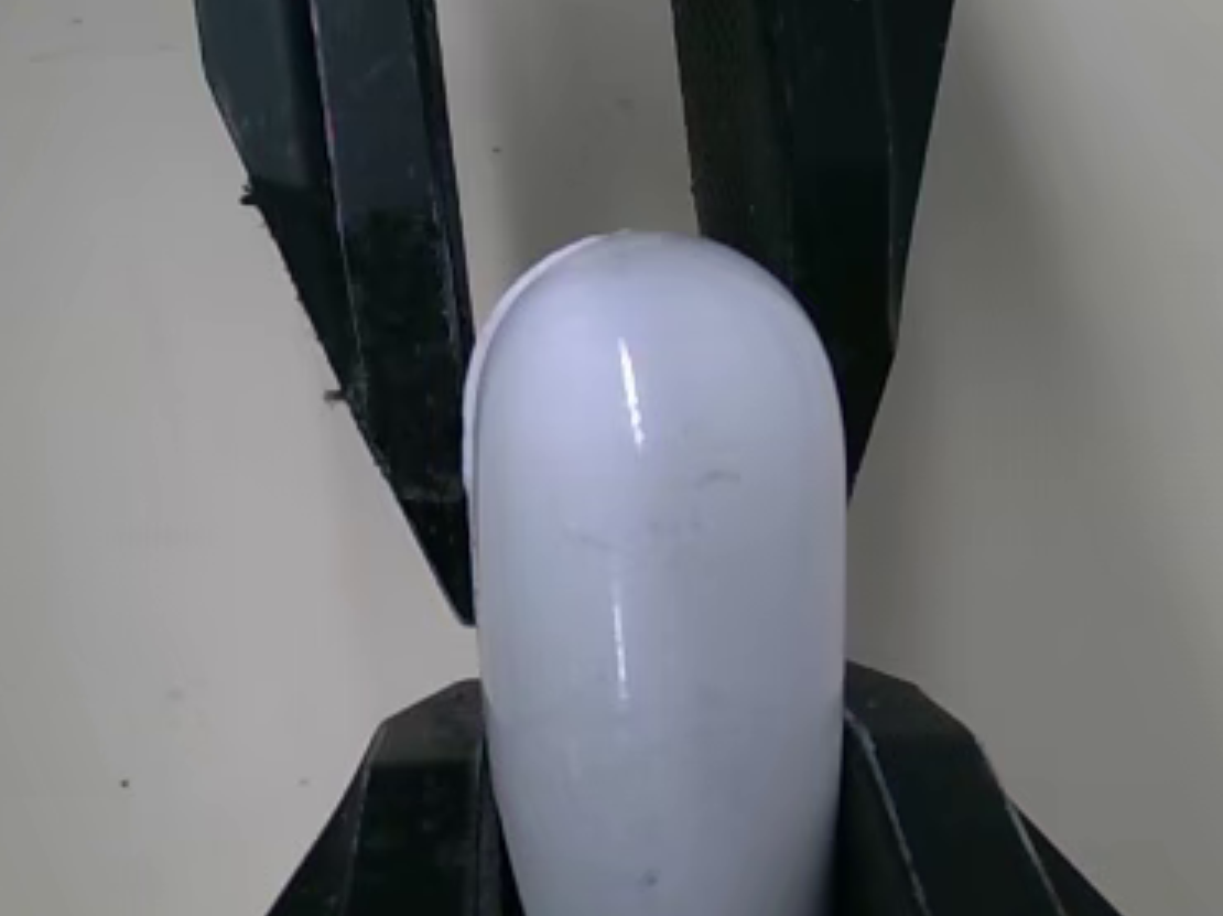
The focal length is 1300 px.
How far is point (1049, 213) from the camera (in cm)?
16.6
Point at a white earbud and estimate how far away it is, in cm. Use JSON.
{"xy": [649, 408], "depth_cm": 6.7}
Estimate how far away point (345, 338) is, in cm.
8.6
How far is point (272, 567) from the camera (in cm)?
15.7
